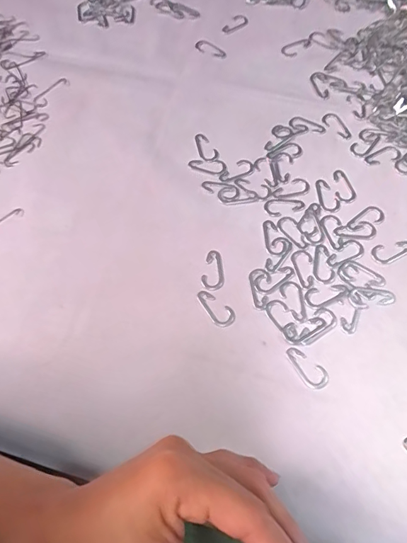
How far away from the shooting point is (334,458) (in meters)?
0.297

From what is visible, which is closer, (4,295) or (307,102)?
(4,295)

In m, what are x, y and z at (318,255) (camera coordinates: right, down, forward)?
(0.100, -0.014, 0.365)

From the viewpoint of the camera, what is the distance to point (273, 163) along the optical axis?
1.337 ft

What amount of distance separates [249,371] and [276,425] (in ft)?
0.142

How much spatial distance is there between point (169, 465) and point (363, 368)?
0.643ft

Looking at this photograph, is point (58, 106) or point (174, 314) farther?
point (58, 106)

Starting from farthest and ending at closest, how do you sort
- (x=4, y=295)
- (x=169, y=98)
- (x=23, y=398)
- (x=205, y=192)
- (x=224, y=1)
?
(x=224, y=1), (x=169, y=98), (x=205, y=192), (x=4, y=295), (x=23, y=398)

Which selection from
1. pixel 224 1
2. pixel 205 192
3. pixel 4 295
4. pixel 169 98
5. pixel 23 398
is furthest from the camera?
pixel 224 1

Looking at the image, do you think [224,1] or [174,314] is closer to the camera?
[174,314]

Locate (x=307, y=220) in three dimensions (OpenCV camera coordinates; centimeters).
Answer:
(9.3, -4.6, 37.9)

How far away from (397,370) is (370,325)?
0.038 meters

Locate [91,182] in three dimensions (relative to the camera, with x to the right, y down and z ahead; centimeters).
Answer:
(-10.7, -8.5, 40.2)

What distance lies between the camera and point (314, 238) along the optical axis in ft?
1.222

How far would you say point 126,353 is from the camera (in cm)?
32.9

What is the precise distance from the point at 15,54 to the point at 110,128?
16.8 centimetres

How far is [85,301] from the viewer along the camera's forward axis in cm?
35.0

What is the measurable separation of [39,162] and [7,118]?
0.074m

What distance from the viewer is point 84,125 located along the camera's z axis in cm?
43.4

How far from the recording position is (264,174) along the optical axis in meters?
0.402

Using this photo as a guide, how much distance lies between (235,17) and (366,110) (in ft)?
0.656

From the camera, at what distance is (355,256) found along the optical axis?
364mm

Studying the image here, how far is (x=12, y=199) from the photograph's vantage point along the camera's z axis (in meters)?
0.400
